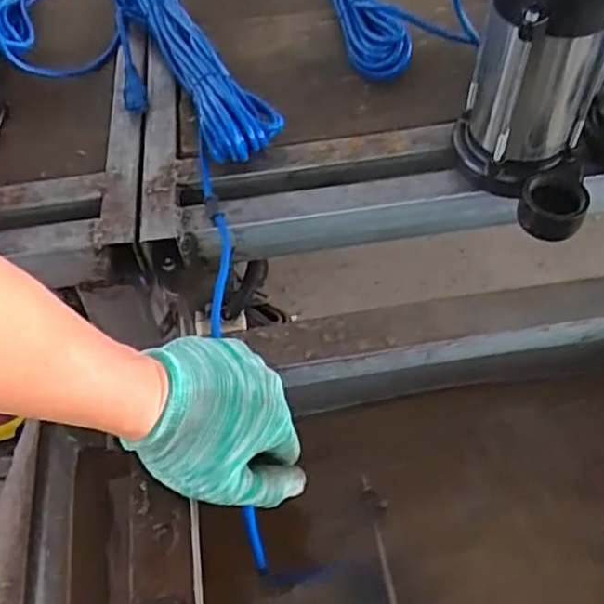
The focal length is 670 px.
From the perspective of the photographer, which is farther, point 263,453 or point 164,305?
point 164,305

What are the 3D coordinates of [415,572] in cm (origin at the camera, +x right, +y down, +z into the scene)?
(9.5, 22.6, 57.9)

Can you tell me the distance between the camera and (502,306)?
0.558 metres

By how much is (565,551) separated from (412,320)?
8.77 inches

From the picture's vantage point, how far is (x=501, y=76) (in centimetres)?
57.1

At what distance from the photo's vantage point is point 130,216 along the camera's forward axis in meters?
0.643

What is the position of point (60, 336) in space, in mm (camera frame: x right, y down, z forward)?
(-125, 18, 348)

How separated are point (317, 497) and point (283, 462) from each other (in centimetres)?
16.6

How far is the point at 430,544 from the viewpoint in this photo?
58.4 cm

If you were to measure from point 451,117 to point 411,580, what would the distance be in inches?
17.54

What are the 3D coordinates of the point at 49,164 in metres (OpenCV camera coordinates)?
(-0.272, -0.148, 0.712)

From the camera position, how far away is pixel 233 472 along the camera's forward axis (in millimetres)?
429

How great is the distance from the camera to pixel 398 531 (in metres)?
0.594

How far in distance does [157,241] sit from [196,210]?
0.162 feet

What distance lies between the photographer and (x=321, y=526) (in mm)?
605

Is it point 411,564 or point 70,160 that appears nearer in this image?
point 411,564

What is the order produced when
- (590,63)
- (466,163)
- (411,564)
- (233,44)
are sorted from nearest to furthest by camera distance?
(590,63), (411,564), (466,163), (233,44)

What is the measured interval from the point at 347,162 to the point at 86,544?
43.6 centimetres

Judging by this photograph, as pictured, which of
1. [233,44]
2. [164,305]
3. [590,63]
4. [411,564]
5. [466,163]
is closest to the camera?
[590,63]

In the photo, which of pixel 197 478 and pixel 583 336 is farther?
pixel 583 336

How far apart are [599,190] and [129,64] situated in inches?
21.16

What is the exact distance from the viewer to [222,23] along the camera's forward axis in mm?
872

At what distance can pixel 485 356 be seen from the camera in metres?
0.583
